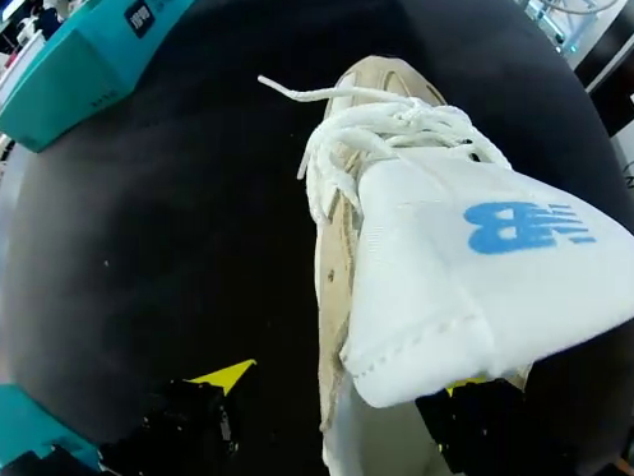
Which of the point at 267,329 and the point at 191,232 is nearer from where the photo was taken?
the point at 267,329

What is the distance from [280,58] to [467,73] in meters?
0.194

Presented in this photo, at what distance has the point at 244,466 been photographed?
14.3 centimetres

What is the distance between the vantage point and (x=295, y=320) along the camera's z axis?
0.552 feet

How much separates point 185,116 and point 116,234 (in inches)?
4.99

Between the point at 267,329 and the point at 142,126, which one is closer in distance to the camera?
the point at 267,329

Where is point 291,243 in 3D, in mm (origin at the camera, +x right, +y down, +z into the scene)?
(-17, 3, 182)

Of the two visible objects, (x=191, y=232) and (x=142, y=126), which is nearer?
(x=191, y=232)

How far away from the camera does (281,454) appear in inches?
5.67

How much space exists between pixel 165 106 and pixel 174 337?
229 millimetres

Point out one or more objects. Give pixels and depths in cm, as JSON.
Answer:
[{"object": "table", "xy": [151, 206], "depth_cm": 20.1}]

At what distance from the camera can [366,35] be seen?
23.5 centimetres

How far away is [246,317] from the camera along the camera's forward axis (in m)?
0.172

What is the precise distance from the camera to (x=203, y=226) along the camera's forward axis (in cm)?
19.1

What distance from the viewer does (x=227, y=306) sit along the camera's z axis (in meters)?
0.174

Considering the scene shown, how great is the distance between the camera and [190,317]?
0.174m

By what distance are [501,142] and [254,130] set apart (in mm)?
215

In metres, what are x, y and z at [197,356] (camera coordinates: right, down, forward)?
(-0.088, 0.082, 0.167)
